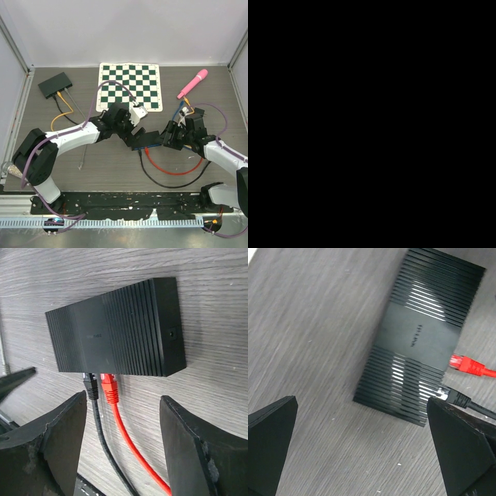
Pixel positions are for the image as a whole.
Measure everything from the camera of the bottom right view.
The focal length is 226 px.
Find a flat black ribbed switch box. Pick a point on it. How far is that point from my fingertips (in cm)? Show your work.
Where the fingertips would meet: pixel (360, 401), depth ≈ 14.9 cm
Flat black ribbed switch box: pixel (418, 347), depth ≈ 18.6 cm
Ahead = object depth − fingertip depth = 18.6 − 14.9 = 3.7 cm
Right of the fingertips ≈ 4.7 cm
Down from the fingertips ≈ -4.0 cm
Straight-line distance = √(ahead² + right² + down²) = √(3.7² + 4.7² + (-4.0)²) = 7.2 cm
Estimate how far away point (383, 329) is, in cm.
18.6
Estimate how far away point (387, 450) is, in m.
0.219
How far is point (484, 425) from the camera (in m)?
0.093
